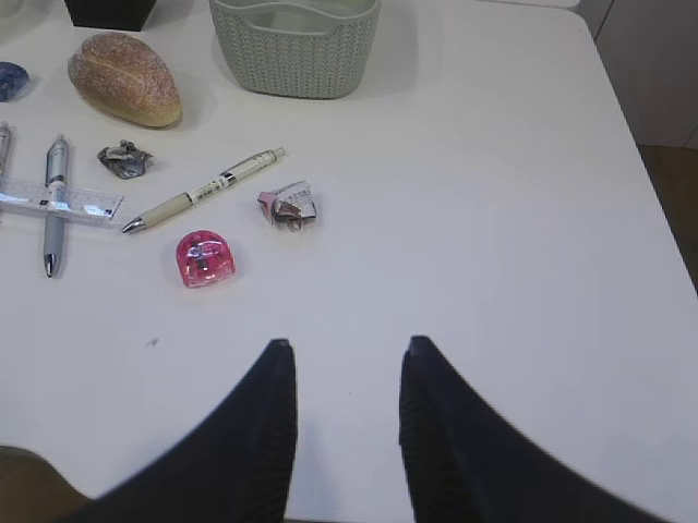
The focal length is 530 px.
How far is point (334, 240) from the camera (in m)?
0.416
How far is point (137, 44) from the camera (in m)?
0.459
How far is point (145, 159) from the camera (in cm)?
44.2
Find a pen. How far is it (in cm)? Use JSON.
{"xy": [202, 193], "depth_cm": 42.7}
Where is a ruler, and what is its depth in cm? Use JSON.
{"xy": [60, 201], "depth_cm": 41.0}
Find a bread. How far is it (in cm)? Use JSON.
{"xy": [123, 80], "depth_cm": 44.3}
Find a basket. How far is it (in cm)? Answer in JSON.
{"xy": [296, 49], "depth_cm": 46.8}
